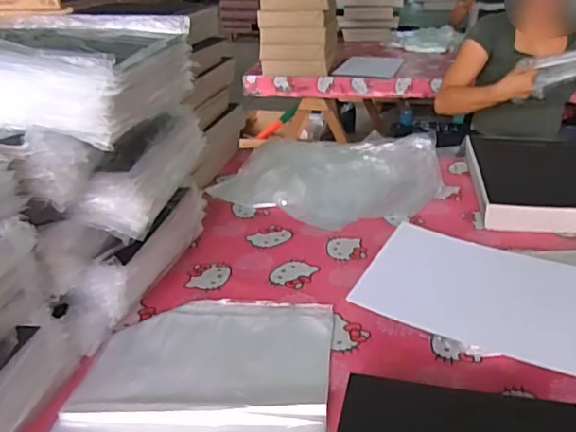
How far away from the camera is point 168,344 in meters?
0.804

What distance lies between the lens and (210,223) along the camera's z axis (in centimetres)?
115.7

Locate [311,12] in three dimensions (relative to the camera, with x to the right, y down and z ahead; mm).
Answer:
(103, -833, 2267)

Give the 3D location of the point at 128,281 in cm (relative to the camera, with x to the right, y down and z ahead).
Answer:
(-21.3, 8.8, 77.7)

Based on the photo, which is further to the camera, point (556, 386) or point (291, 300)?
point (291, 300)

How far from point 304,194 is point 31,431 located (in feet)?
2.251

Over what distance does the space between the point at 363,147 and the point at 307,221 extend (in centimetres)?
38.1

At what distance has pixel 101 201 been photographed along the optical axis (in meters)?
0.738

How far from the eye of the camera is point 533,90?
1.459 m

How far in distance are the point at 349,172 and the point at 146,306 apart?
1.951ft

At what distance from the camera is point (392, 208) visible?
116.2 centimetres

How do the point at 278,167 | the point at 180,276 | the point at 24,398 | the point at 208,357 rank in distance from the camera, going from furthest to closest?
the point at 278,167 > the point at 180,276 > the point at 208,357 > the point at 24,398

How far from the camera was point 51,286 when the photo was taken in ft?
2.351

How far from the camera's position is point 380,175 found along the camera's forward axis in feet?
4.234

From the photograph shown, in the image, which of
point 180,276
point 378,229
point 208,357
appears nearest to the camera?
point 208,357

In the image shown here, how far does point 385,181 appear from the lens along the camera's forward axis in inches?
49.75

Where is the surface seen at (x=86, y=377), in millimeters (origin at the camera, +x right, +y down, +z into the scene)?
(-259, 211, 753)

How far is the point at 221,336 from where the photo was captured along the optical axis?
2.670ft

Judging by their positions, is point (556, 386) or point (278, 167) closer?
point (556, 386)

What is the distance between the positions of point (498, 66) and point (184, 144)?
105.6cm

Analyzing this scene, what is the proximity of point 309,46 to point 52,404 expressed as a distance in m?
1.881

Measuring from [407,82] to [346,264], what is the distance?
154.1 cm

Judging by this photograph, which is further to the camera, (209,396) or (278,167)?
(278,167)
